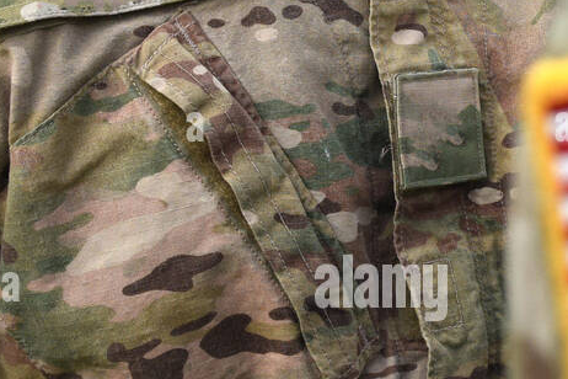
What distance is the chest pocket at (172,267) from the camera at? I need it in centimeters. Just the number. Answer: 68.2
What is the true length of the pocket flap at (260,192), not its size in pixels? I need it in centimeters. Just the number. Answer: 16.7
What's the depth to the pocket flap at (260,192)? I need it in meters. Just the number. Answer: 0.681
